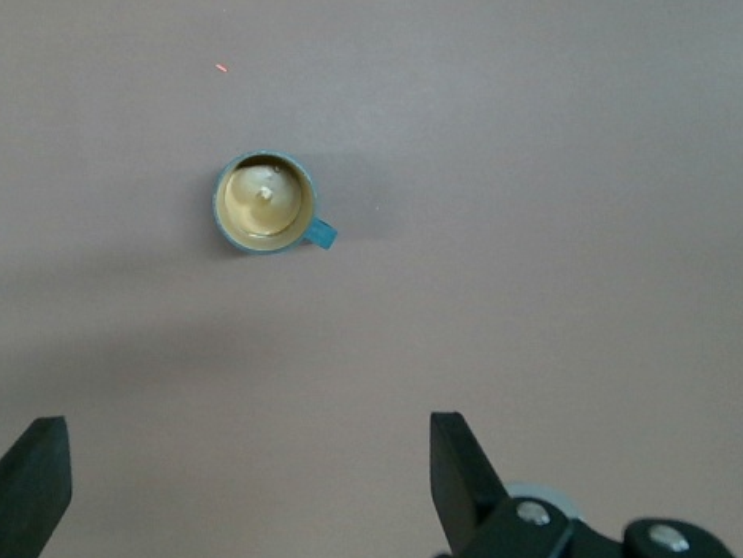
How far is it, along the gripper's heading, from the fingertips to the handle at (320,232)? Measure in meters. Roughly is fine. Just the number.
0.40
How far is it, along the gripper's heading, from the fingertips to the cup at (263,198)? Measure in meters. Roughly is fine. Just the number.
0.42
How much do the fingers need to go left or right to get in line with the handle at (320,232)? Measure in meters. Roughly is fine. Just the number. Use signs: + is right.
0.04
